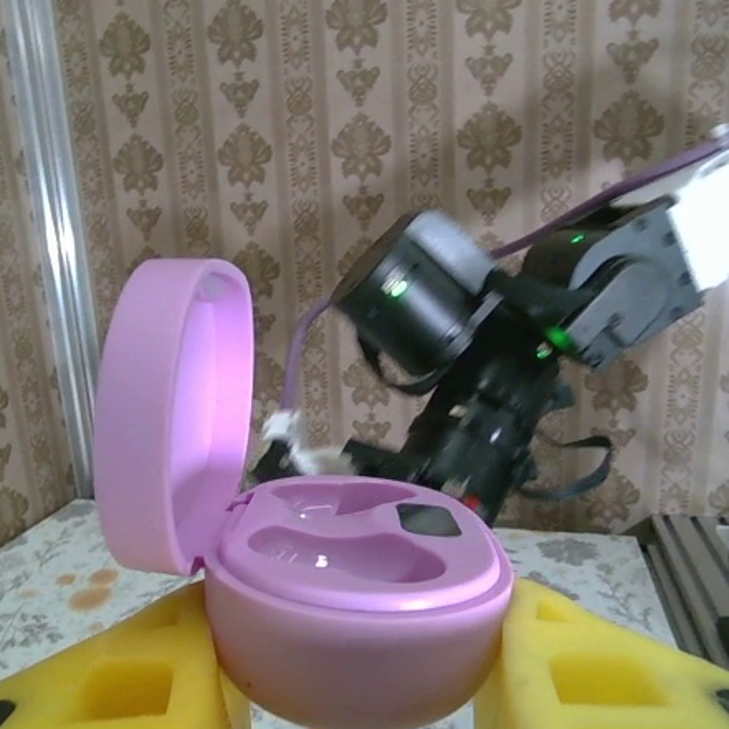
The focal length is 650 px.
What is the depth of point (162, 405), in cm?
6.4
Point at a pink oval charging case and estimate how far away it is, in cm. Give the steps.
Position in the image: (357, 592)
Endpoints: (105, 341), (458, 705)
Apparent size = sqrt((458 - 105)^2 + (705 - 341)^2) = 507 px
True size ≈ 5.7 cm
Depth = focal length * true size / apparent size = 650 * 5.7 / 507 = 7.3 cm
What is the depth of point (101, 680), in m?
0.068
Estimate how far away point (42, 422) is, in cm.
82.6
